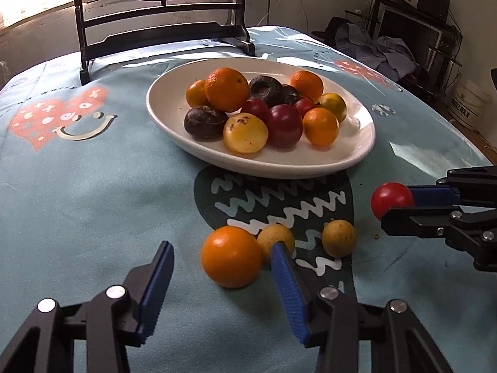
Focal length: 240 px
Q: Suppose the camera faces due south. Is the tangerine at (x=319, y=121) on the east or west side of the dark purple fruit at (x=205, y=122)?
Options: east | west
A: west
Q: If you ran np.flipud on the photo, which side would the white plate at (x=167, y=106) appear on, left or right?
Options: left | right
A: left
Q: Seen from the camera, does reaching the small orange fruit at (x=231, y=253) from its left put the hand between the tangerine at (x=319, y=121) and the small orange fruit at (x=231, y=253)?
Options: no | yes
A: no
Q: If this scene were split into depth-ordered layers for compositing, would the layer for the tangerine at (x=319, y=121) sit above the layer for the small orange fruit at (x=231, y=253)?
Options: yes | no
A: no
